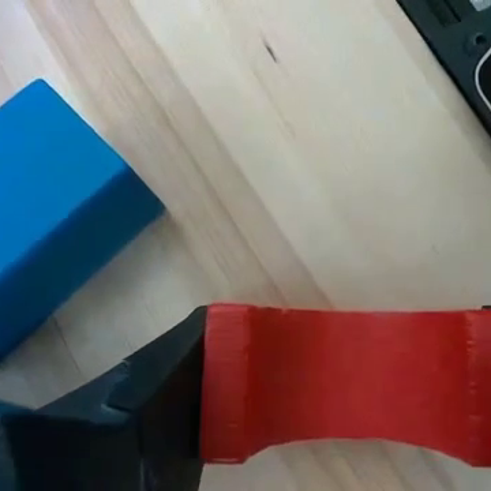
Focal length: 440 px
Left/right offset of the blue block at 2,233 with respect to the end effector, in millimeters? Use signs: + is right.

-71

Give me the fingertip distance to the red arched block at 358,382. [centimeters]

2.2

